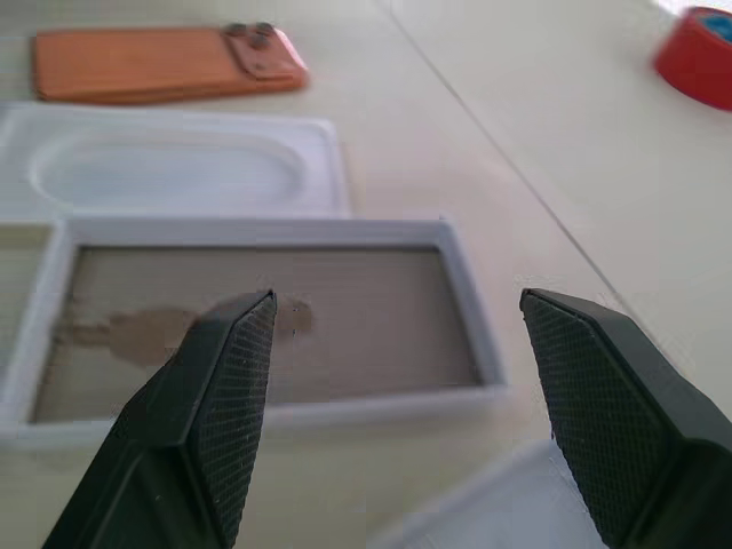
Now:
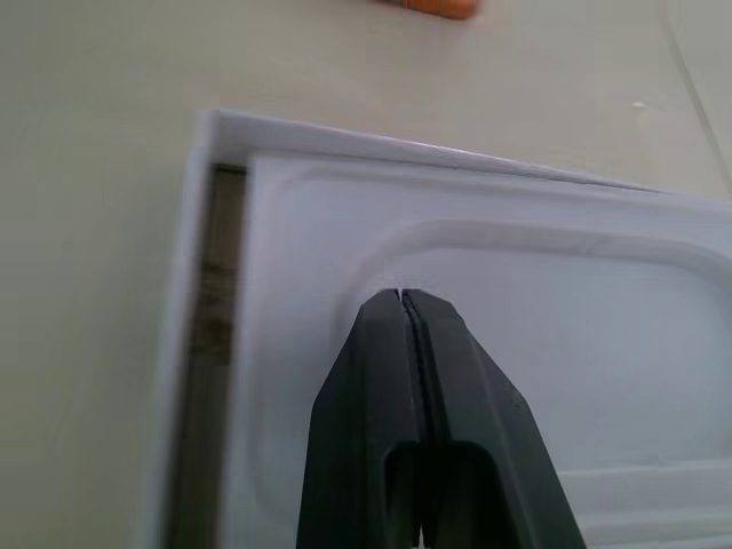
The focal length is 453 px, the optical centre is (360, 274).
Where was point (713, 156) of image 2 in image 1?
[476, 114]
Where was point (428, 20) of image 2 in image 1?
[285, 98]
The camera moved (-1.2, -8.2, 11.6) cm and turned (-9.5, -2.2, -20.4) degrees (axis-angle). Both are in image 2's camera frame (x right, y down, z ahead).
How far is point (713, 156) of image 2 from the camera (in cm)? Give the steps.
Match in image 1: (476, 114)
Lens distortion: small
Corrected for the turn = (476, 114) rotated by (9.5, 2.2, 20.4) degrees = (570, 82)
Parallax in x = 570 − 713 = -143 px
Pixels from centre = 570 − 360 = 210 px
Depth = (focal length × move right − pixels from centre × move ahead) / parallax = (453 × (-1.2) − 210 × 11.6) / (-143) = (-543.6 − 2436) / (-143) = -2979.6 / (-143) = 20.8 cm
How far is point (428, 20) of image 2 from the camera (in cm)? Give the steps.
Match in image 1: (285, 98)
Lens distortion: small
Corrected for the turn = (285, 98) rotated by (9.5, 2.2, 20.4) degrees = (382, -7)
Parallax in x = 382 − 428 = -46 px
Pixels from centre = 382 − 360 = 22 px
Depth = (focal length × move right − pixels from centre × move ahead) / parallax = (453 × (-1.2) − 22 × 11.6) / (-46) = (-543.6 − 255.2) / (-46) = -798.8 / (-46) = 17.4 cm
